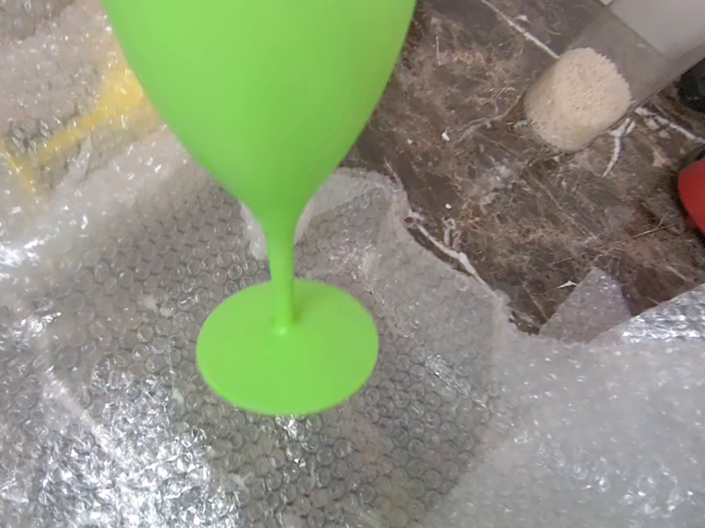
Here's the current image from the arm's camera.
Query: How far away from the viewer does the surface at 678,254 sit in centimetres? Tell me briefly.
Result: In this image, the depth of the surface at 678,254 is roughly 41.0 cm.
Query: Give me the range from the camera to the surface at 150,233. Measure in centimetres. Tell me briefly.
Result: The surface at 150,233 has a depth from the camera of 26.1 cm.
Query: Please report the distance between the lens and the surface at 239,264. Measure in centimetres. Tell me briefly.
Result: In this image, the depth of the surface at 239,264 is roughly 27.6 cm.
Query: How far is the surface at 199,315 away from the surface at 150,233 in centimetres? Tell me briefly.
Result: The real-world distance between the surface at 199,315 and the surface at 150,233 is approximately 5.8 cm.
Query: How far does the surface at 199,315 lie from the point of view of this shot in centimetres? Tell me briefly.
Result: The surface at 199,315 is at a depth of 25.4 cm.
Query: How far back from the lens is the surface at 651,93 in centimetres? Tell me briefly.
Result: The surface at 651,93 has a depth from the camera of 36.0 cm.
